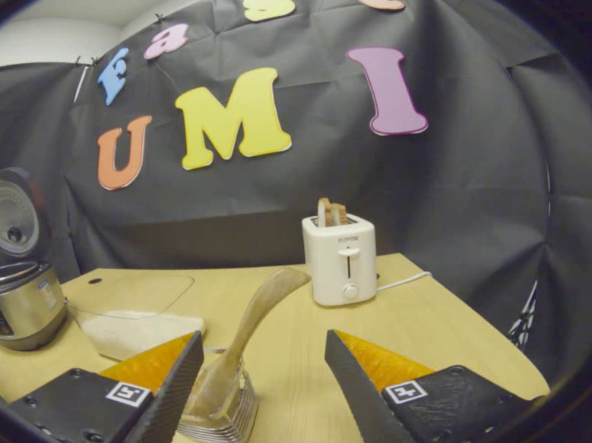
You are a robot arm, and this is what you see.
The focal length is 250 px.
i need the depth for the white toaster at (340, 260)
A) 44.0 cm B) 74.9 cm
A)

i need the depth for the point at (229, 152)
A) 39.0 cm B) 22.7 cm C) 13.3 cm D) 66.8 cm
D)

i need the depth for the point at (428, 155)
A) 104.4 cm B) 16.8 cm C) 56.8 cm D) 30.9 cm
C)

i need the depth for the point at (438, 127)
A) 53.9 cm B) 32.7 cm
A)

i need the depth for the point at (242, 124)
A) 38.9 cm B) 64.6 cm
B)

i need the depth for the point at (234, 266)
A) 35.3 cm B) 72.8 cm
B)

